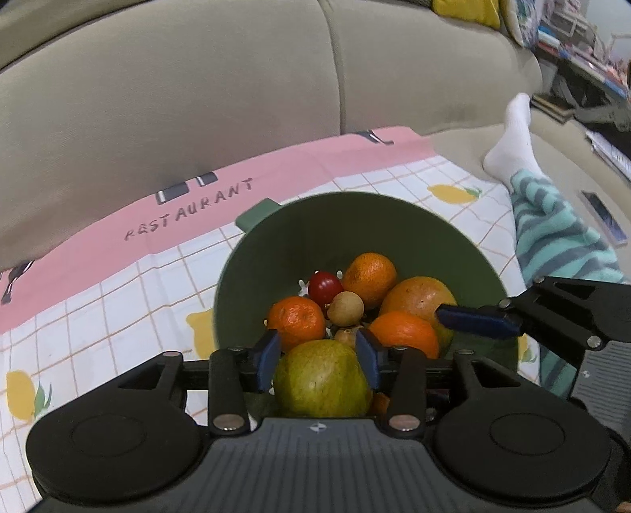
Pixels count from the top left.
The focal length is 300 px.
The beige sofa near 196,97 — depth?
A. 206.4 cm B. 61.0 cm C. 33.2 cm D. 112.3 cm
C.
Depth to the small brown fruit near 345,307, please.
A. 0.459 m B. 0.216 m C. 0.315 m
B.
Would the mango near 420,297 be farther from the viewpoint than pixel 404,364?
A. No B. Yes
B.
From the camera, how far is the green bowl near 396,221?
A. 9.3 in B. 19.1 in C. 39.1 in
A.
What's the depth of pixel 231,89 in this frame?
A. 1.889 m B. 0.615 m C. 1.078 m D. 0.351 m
D.
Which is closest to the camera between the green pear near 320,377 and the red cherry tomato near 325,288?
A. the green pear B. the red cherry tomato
A.
